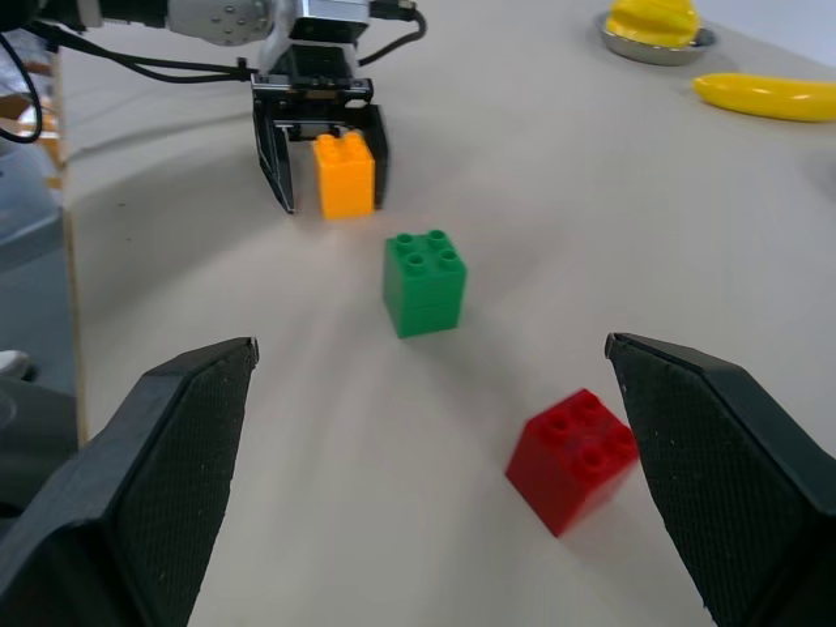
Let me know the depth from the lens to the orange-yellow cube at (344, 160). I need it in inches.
Around 11.8 in.
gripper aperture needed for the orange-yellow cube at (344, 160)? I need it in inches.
Around 1.3 in.
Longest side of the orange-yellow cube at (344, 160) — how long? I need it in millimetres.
Around 48 mm.
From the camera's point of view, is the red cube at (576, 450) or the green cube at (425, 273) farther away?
The green cube.
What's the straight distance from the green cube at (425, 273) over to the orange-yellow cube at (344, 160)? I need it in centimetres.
Around 10.7 cm.
